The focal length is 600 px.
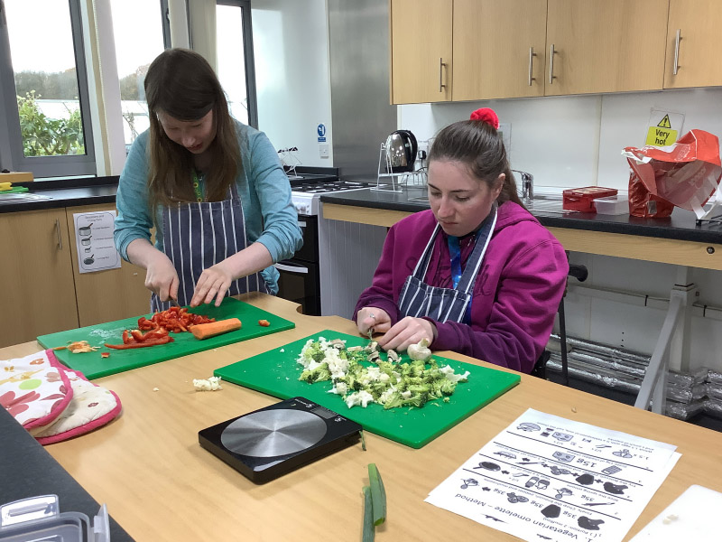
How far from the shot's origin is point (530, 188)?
9.14 ft

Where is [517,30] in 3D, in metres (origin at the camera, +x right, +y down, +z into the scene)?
(0.70, -1.08, 2.69)

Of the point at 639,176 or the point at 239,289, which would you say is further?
the point at 639,176

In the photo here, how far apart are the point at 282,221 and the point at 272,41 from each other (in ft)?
10.5

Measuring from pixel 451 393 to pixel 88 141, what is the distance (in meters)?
3.69

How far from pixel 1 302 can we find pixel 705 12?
325cm

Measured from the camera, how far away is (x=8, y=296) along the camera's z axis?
115 inches

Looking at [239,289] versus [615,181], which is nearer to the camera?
[239,289]

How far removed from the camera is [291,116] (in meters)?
4.45

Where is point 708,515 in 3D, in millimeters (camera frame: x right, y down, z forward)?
(415, 291, 716)

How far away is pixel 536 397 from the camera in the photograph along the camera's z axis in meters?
1.07

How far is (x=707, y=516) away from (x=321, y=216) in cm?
275

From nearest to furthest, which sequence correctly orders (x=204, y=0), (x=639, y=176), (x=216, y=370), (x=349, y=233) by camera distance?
1. (x=216, y=370)
2. (x=639, y=176)
3. (x=349, y=233)
4. (x=204, y=0)

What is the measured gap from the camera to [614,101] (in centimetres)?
274

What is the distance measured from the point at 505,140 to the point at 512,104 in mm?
187

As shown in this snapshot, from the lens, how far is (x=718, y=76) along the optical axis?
2.15 m

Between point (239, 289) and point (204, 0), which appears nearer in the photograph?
point (239, 289)

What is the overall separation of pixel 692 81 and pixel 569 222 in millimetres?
672

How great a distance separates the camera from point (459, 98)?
3.00 metres

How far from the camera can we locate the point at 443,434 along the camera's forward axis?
94 centimetres

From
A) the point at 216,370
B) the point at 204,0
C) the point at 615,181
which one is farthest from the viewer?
the point at 204,0

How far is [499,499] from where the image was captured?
2.52ft

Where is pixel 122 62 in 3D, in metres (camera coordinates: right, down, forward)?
(-1.58, -1.38, 3.98)
